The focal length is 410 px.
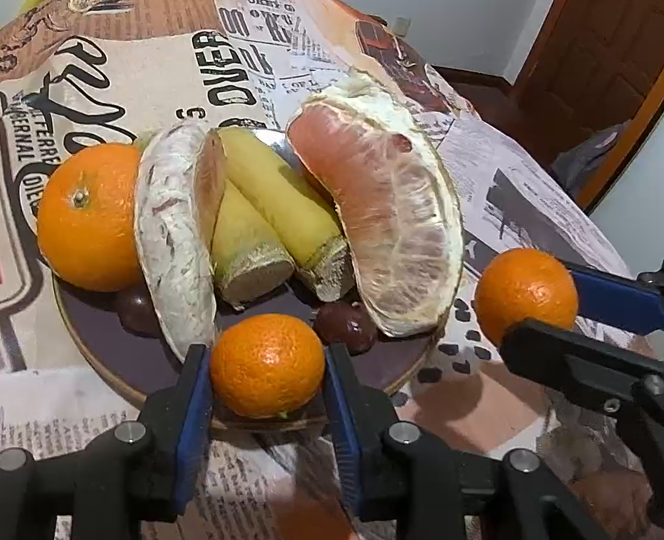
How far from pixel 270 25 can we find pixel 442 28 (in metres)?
1.607

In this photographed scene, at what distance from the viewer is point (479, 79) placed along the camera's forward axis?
2.009 m

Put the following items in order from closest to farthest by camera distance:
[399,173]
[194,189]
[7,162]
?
[194,189] < [399,173] < [7,162]

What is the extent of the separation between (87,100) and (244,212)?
0.680ft

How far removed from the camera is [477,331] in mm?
206

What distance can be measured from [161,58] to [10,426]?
1.074 feet

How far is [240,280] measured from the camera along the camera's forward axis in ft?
0.518

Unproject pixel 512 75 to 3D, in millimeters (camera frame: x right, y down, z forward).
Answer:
(1087, -1094, 1987)

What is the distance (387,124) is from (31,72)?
0.358 m

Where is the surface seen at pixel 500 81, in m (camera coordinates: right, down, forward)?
(1.037, -1.082, 2.067)

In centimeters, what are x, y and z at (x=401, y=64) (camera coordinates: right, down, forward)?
(10.0, -27.0, 48.6)

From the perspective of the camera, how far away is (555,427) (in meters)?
0.179

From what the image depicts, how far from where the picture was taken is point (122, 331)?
0.148 m

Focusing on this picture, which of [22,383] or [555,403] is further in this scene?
[555,403]

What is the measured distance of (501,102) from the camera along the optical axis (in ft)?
6.563

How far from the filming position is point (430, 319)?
0.163 metres

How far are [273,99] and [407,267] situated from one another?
23.6 centimetres

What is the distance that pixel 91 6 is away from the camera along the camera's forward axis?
1.064 ft

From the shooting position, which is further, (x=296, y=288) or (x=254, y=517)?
(x=296, y=288)

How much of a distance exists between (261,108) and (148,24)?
0.177m

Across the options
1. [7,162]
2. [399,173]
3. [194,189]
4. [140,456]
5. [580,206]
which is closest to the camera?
[140,456]

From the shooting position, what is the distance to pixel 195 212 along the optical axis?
4.95 inches

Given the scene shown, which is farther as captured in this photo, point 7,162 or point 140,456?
point 7,162
